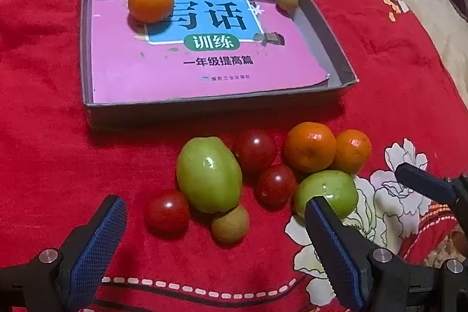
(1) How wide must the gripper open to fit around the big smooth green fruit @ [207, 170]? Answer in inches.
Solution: 1.6 inches
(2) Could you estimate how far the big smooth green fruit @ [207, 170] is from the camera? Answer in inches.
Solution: 6.5 inches
